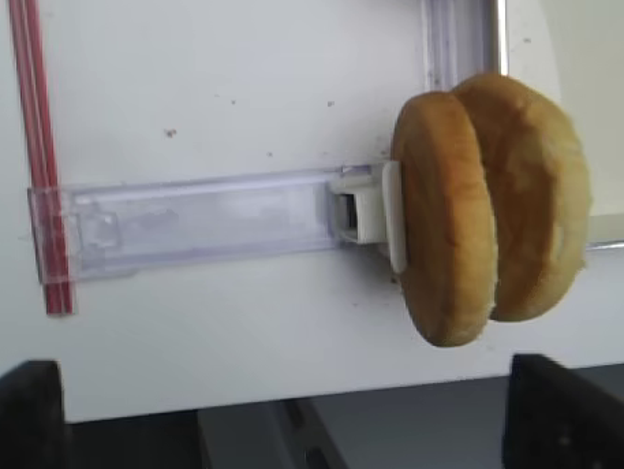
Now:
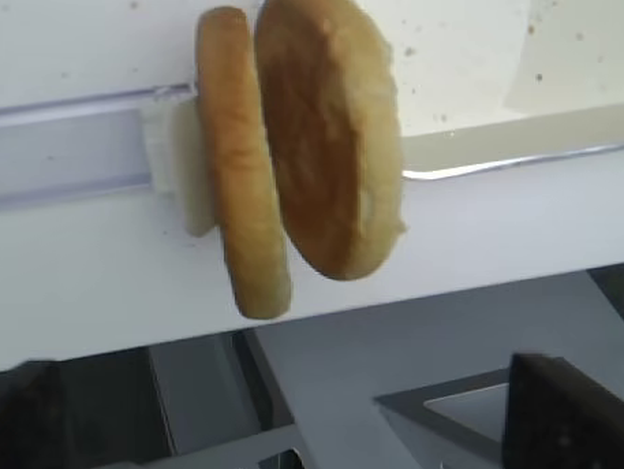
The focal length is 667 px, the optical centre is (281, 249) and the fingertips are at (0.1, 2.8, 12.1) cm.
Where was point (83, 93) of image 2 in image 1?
[285, 168]
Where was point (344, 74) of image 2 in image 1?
[541, 134]
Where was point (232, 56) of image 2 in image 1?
[456, 118]
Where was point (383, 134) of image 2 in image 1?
[576, 178]
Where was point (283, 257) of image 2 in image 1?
[493, 275]
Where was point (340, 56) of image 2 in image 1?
[536, 122]
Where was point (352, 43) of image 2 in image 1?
[545, 112]
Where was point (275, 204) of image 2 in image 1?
[492, 227]
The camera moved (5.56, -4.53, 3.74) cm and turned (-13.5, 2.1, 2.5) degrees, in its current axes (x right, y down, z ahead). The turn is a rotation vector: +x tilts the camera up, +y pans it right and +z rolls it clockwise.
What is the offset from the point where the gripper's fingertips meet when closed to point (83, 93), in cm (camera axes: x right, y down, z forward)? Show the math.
In image 1: (285, 168)
Lens distortion: small
With the camera's turn undone = (285, 168) rotated by (13.5, -2.1, -2.5) degrees = (253, 1)
Parallax in x = 253 - 83 = 170 px
Pixels from centre = 253 - 281 = -28 px
Depth = (focal length * move right - pixels from centre * move ahead) / parallax = (667 * 5.56 - (-28) * 3.74) / 170 = (3708.52 - (-104.72)) / 170 = 3813.24 / 170 = 22.4 cm
Right of the camera = (x - centre x) * depth / focal length = (83 - 281) * 22.4 / 667 = -6.6 cm
Down from the camera = (y - centre y) * depth / focal length = (93 - 249) * 22.4 / 667 = -5.2 cm
From the fingertips = (right, down, depth) - fingertips = (-6.6, -5.2, 22.4) - (0.1, 2.8, 12.1) = (-6.7, -8.0, 10.3) cm
Would the fingertips close on that exact spot? no
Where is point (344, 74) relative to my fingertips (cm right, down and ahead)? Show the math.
In image 1: (541, 134)
Lens distortion: small
With the camera's turn undone = (541, 134) rotated by (13.5, -2.1, -2.5) degrees = (522, -47)
Parallax in x = 522 - 344 = 178 px
Pixels from centre = 522 - 281 = 241 px
Depth = (focal length * move right - pixels from centre * move ahead) / parallax = (667 * 5.56 - 241 * 3.74) / 178 = (3708.52 - 901.34) / 178 = 2807.18 / 178 = 15.8 cm
Right of the camera = (x - centre x) * depth / focal length = (344 - 281) * 15.8 / 667 = 1.5 cm
Down from the camera = (y - centre y) * depth / focal length = (74 - 249) * 15.8 / 667 = -4.1 cm
From the fingertips = (right, down, depth) - fingertips = (1.5, -4.1, 15.8) - (0.1, 2.8, 12.1) = (1.4, -6.9, 3.7) cm
Would the fingertips close on that exact spot? no
